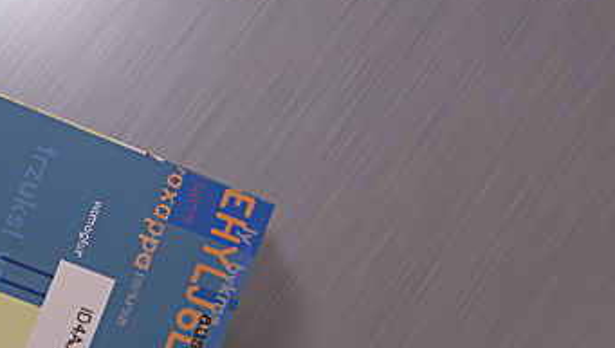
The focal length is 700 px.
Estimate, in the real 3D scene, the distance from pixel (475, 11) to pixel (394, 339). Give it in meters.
Around 0.143 meters, point to point.

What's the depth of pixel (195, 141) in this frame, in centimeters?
Estimated at 27.9 centimeters.

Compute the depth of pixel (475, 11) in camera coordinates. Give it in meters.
Around 0.317 meters.

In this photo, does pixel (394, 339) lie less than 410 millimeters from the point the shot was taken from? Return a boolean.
true

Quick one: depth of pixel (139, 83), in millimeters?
The depth is 278 millimeters.

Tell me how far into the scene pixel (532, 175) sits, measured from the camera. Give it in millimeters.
I'd say 308 millimeters.

